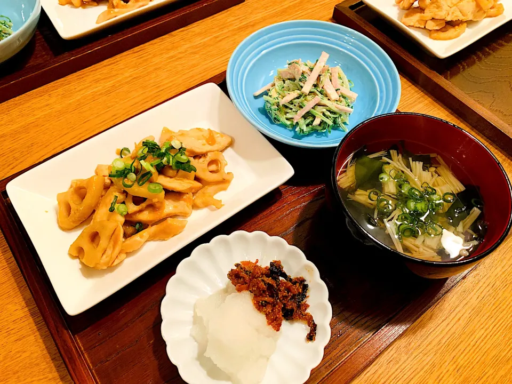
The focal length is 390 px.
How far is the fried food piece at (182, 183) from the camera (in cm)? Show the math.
Endpoints: (156, 180), (200, 188)
Real span ≈ 3.5 cm
Span in pixels = √((200 - 156)² + (188 - 180)²) = 45 px
Distance from the camera = focal length × real span / span in pixels = 390 × 3.5 / 45 = 30.3 cm
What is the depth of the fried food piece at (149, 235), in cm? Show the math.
Endpoints: (120, 252), (186, 220)
Real span ≈ 5.4 cm
Span in pixels = √((186 - 120)² + (252 - 220)²) = 73 px
Distance from the camera = focal length × real span / span in pixels = 390 × 5.4 / 73 = 28.8 cm
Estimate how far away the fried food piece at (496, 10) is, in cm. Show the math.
Endpoints: (501, 3), (486, 17)
Real span ≈ 2.2 cm
Span in pixels = √((501 - 486)² + (17 - 3)²) = 21 px
Distance from the camera = focal length × real span / span in pixels = 390 × 2.2 / 21 = 40.9 cm
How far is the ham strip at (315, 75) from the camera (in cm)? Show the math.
Endpoints: (326, 52), (304, 93)
Real span ≈ 4.5 cm
Span in pixels = √((326 - 304)² + (93 - 52)²) = 47 px
Distance from the camera = focal length × real span / span in pixels = 390 × 4.5 / 47 = 37.3 cm
